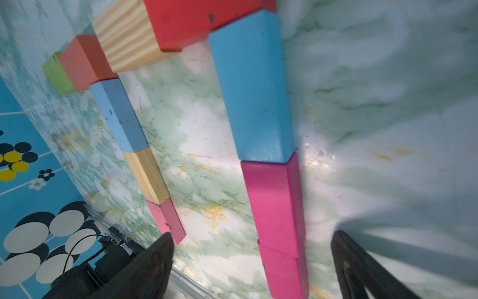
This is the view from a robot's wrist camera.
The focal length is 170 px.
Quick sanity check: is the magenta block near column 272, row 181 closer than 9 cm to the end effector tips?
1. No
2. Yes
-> 2
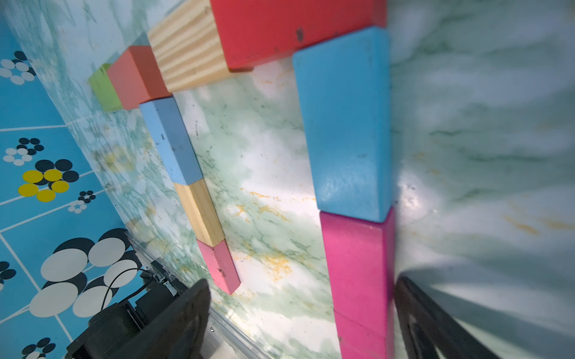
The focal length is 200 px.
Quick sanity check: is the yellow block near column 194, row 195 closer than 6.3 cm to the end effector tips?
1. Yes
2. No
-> 2
